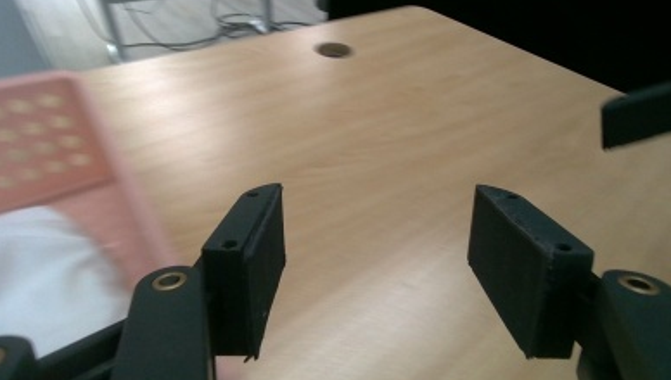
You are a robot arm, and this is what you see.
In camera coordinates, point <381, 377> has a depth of 0.195 m.
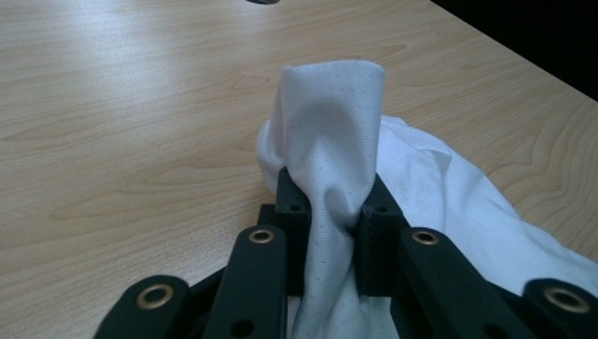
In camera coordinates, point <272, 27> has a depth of 0.279 m.
